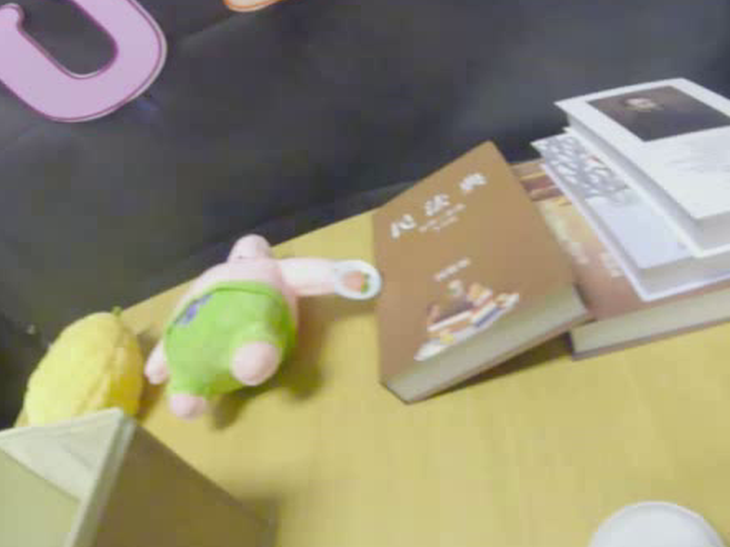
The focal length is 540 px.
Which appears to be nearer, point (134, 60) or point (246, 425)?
point (246, 425)

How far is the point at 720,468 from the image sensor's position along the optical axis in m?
0.265

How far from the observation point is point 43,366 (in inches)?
22.53

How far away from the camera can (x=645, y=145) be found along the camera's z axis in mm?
416

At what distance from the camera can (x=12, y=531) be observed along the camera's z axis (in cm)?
33.3

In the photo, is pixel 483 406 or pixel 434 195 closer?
pixel 483 406

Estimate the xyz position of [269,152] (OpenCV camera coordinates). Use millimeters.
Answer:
(-140, -219, 808)

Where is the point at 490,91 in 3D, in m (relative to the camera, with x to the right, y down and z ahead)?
(0.178, -0.309, 0.728)

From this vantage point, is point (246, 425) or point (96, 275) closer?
point (246, 425)

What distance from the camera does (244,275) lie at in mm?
495

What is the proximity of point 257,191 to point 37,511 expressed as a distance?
0.627m

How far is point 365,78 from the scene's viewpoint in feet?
2.399

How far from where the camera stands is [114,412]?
0.942ft

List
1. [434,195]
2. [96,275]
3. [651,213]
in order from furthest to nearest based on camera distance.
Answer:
[96,275]
[434,195]
[651,213]

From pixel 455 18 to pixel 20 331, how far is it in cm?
100.3

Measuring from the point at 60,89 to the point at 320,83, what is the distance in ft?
1.321

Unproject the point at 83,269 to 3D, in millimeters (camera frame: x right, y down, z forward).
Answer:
(-507, -34, 900)

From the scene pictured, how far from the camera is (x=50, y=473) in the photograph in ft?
1.230

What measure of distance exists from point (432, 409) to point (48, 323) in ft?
2.873

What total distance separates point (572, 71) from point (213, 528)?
2.492ft

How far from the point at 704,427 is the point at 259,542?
0.337m

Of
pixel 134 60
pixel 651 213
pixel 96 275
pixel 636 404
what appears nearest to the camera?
pixel 636 404

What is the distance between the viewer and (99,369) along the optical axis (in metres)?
0.545
